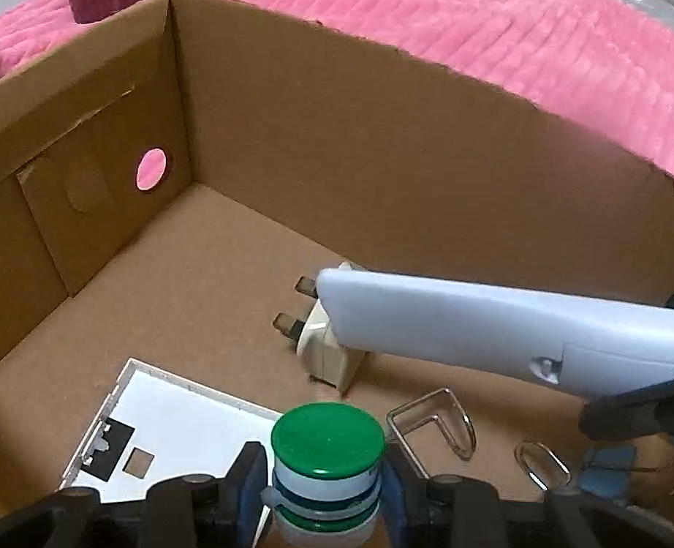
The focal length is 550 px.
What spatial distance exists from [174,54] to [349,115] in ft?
0.325

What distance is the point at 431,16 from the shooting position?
1.566 ft

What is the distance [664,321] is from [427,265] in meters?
0.141

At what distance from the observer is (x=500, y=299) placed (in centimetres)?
14.9

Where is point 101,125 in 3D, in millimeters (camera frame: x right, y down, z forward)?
(-109, -71, 232)

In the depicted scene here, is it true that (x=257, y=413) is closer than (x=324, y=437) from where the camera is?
No

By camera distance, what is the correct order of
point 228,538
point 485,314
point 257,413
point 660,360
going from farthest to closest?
point 257,413
point 485,314
point 660,360
point 228,538

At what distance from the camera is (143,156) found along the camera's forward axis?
0.271 metres

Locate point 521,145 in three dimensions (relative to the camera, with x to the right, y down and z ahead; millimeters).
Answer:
(68, -48, 190)

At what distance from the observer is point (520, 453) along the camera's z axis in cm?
22.8

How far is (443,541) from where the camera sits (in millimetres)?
98

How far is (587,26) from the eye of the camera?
0.497 meters

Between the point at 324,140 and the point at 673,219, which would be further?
the point at 324,140

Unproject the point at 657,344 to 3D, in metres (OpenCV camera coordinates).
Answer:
(0.086, 0.017, 0.127)

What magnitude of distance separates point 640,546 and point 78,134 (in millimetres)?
248

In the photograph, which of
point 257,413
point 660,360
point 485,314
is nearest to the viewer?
point 660,360

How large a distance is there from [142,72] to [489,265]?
185mm

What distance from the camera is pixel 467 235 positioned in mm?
235

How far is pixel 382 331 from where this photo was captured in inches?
6.94

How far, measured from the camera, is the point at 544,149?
0.605 ft

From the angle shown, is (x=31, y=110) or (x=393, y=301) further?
(x=31, y=110)

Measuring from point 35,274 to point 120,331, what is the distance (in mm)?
52

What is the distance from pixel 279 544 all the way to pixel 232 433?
2.06 inches
